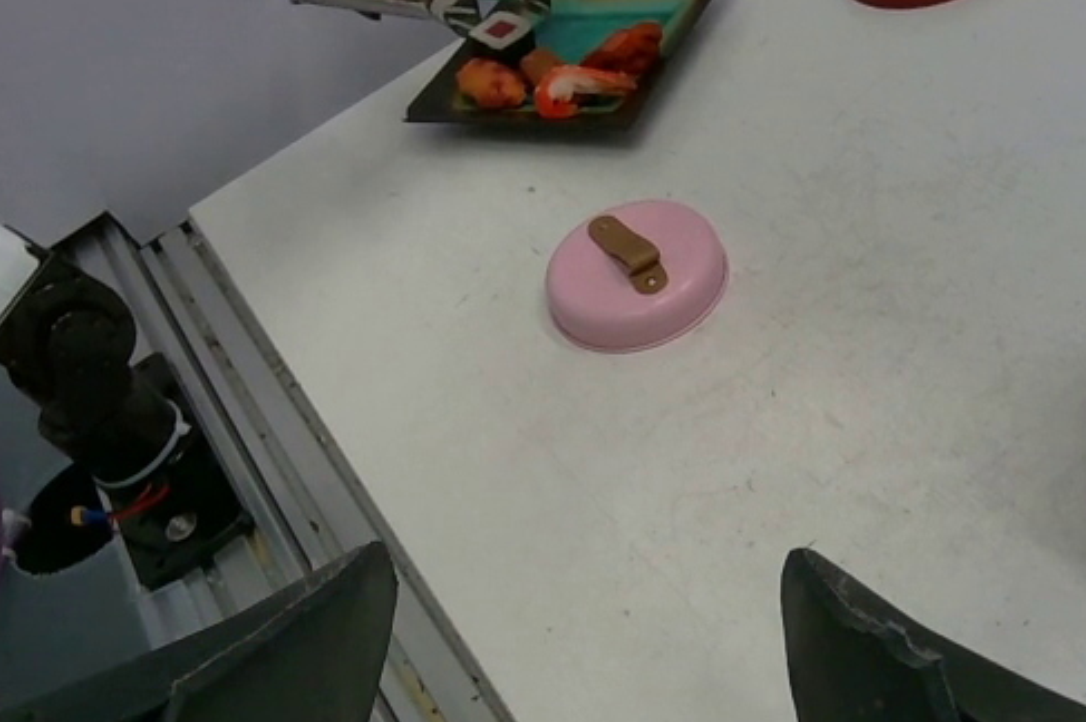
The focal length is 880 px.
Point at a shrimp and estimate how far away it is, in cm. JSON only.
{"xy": [556, 99], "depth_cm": 61.9}
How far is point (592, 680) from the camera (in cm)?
39.2
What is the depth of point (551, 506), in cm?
45.3
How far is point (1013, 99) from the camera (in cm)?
53.8
